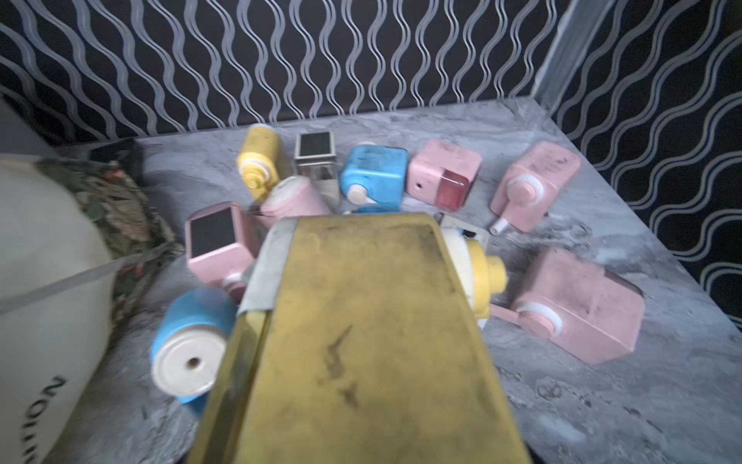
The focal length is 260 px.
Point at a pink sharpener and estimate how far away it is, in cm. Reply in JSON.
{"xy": [441, 171], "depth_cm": 32.0}
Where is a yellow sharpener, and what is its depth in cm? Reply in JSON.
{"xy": [356, 374], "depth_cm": 5.6}
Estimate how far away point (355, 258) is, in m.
0.08
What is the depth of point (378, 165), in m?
0.33
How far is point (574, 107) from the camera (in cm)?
46.0
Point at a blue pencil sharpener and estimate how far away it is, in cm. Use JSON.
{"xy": [372, 178], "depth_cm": 32.6}
